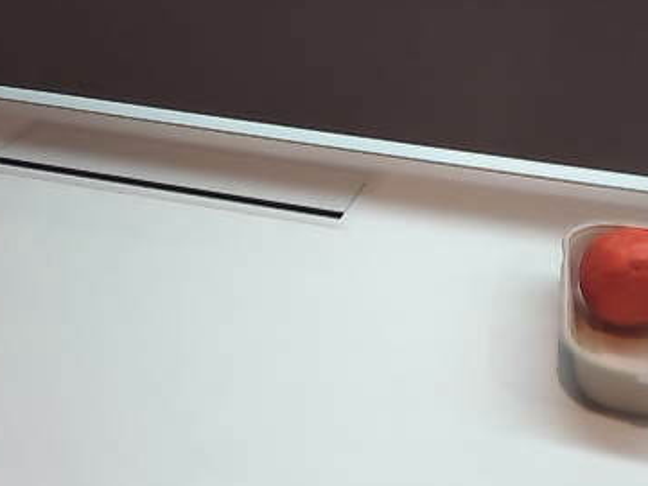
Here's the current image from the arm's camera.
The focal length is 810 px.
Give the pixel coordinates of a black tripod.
Black tripod not visible

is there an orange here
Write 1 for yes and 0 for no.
1

